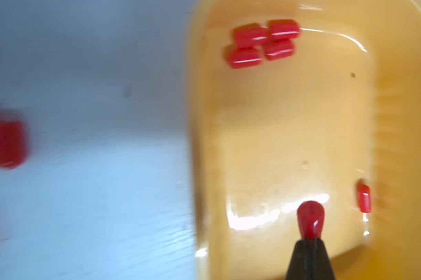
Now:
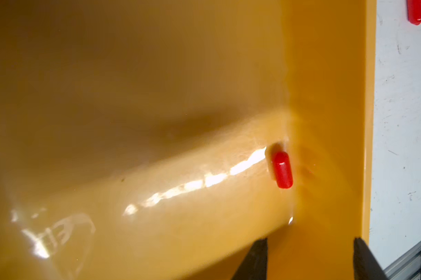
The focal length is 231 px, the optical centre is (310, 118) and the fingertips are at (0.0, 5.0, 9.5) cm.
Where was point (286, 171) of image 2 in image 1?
[368, 200]
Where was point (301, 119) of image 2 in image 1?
[380, 163]
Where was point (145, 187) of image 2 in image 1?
[285, 198]
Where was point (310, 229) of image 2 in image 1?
[382, 249]
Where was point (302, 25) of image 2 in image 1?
[388, 103]
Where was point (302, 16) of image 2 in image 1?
[387, 98]
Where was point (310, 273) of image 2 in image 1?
out of view
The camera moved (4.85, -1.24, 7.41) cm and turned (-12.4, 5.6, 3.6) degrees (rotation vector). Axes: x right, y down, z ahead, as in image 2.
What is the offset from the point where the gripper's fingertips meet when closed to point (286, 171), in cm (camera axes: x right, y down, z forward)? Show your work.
Match in image 1: (368, 200)
Lens distortion: small
Corrected for the turn = (368, 200) rotated by (12.4, -5.6, -3.6) degrees = (345, 143)
Disparity in x = 345 − 286 = 59 px
Pixels from centre = 345 − 310 = 35 px
Depth = (focal length × move right − pixels from centre × move ahead) / disparity = (231 × 4.85 − 35 × 7.41) / 59 = (1120.35 − 259.35) / 59 = 861 / 59 = 14.6 cm
Right of the camera ≈ -1.5 cm
Down from the camera ≈ 3.1 cm
Offset = (right, down, depth) − fingertips = (-1.5, 3.1, 14.6) − (0.0, 5.0, 9.5) = (-1.5, -1.9, 5.1) cm
Would closing now pinch that exact spot? no
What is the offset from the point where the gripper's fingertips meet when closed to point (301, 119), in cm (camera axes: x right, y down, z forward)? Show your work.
Match in image 1: (380, 163)
Lens distortion: small
Corrected for the turn = (380, 163) rotated by (12.4, -5.6, -3.6) degrees = (356, 108)
Disparity in x = 356 − 301 = 55 px
Pixels from centre = 356 − 310 = 46 px
Depth = (focal length × move right − pixels from centre × move ahead) / disparity = (231 × 4.85 − 46 × 7.41) / 55 = (1120.35 − 340.86) / 55 = 779.49 / 55 = 14.2 cm
Right of the camera = (x − centre x) × depth / focal length = (301 − 310) × 14.2 / 231 = -0.6 cm
Down from the camera = (y − centre y) × depth / focal length = (119 − 118) × 14.2 / 231 = 0.1 cm
Offset = (right, down, depth) − fingertips = (-0.6, 0.1, 14.2) − (0.0, 5.0, 9.5) = (-0.6, -4.9, 4.7) cm
Would closing now pinch that exact spot? no
